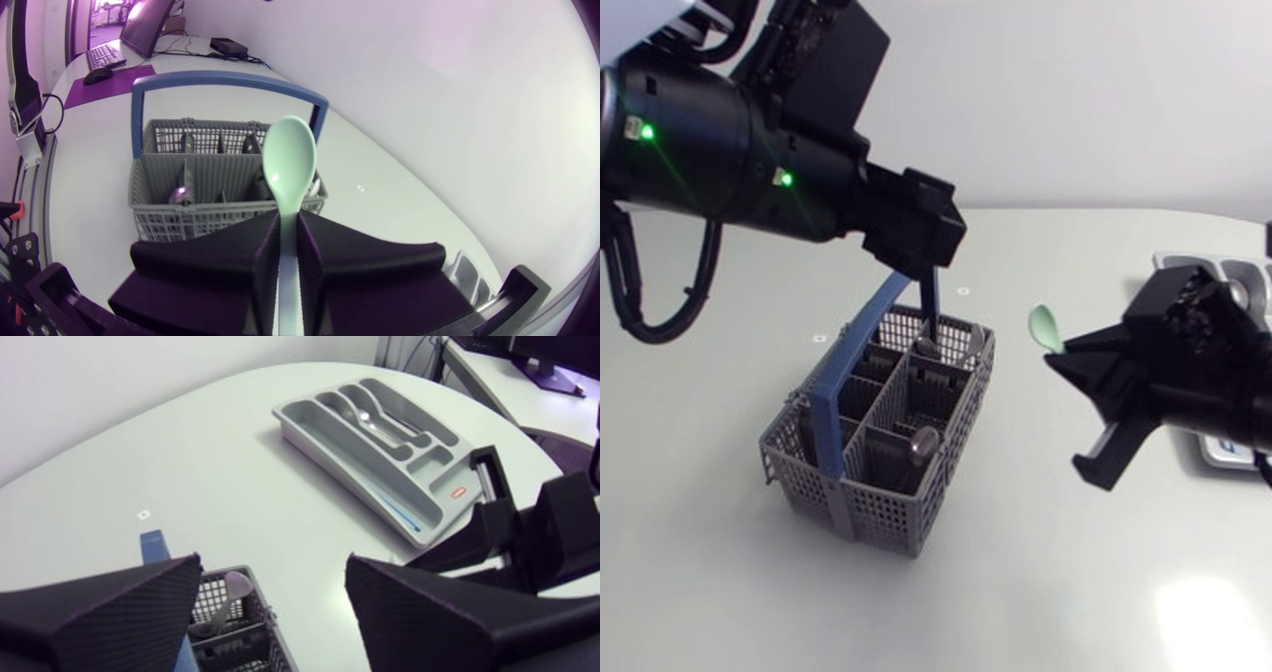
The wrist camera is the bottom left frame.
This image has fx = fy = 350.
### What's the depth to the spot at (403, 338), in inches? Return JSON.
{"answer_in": 33.8}

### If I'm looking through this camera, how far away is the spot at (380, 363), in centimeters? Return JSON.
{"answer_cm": 93.5}

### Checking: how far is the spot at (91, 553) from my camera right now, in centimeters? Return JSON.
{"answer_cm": 43.0}

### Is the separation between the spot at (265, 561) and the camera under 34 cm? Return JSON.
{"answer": false}

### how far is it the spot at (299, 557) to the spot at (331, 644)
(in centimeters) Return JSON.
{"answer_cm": 13.1}

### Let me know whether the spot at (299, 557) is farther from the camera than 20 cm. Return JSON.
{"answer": true}

